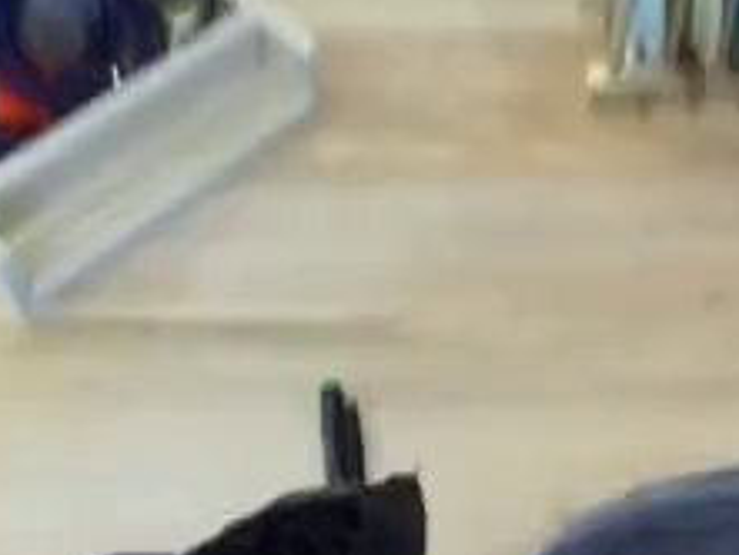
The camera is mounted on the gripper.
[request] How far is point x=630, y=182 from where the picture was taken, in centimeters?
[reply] 58.4 centimeters.
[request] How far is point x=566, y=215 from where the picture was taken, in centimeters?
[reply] 57.5 centimeters.
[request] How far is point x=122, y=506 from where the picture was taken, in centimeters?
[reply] 49.8 centimeters.
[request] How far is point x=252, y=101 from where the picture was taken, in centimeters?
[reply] 60.3 centimeters.
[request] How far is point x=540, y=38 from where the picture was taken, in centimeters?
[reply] 64.3 centimeters.
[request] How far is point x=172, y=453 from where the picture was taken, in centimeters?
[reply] 51.1 centimeters.
